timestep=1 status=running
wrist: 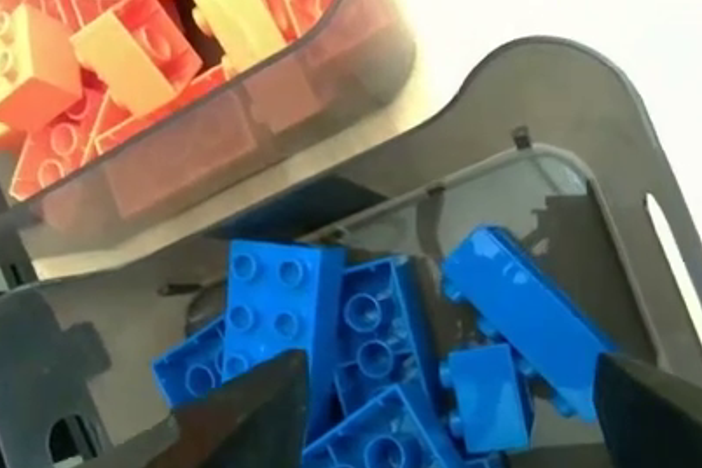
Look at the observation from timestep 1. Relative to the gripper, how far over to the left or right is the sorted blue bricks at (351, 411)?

1.2 in to the left

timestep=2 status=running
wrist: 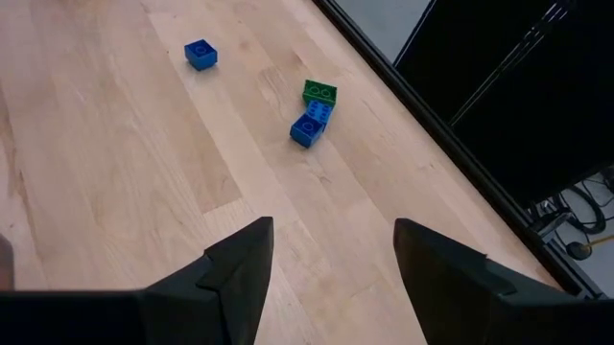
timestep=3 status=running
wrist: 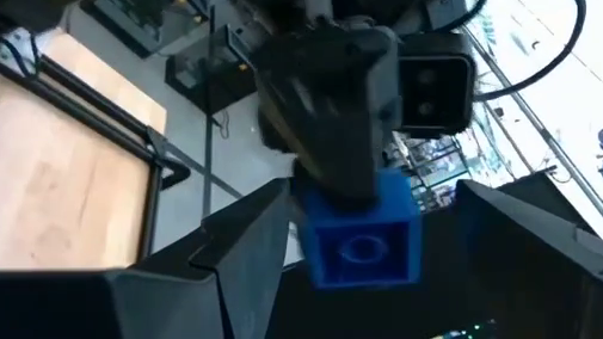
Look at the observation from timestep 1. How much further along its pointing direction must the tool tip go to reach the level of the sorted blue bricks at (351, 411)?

2.6 in

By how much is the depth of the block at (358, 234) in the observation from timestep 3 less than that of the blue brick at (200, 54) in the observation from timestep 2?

12.1 in

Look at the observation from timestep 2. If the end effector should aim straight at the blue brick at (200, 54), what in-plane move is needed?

6.3 in to the left / 2.5 in up

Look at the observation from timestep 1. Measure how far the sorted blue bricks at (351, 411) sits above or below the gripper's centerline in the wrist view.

2.1 in down

